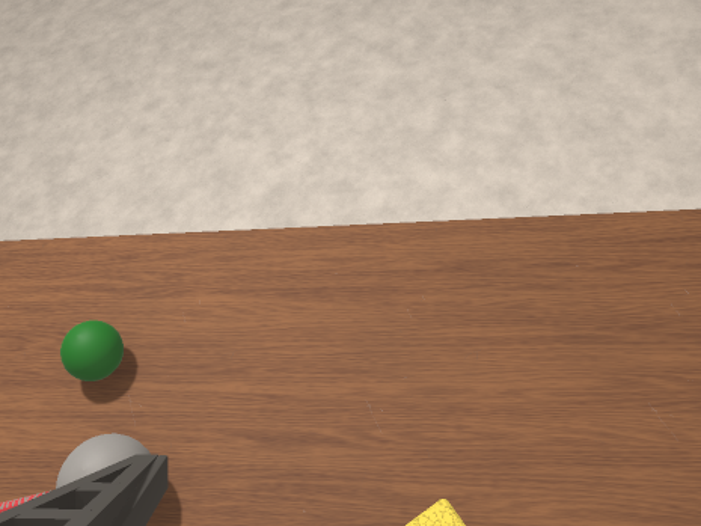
* **the ball at [92, 350]/the surface at [124, 5] closer to camera:** the ball at [92, 350]
* **closer one (the surface at [52, 98], the surface at [477, 451]):** the surface at [477, 451]
* **Euclidean distance the surface at [52, 98] to the ball at [92, 350]:** 176 cm
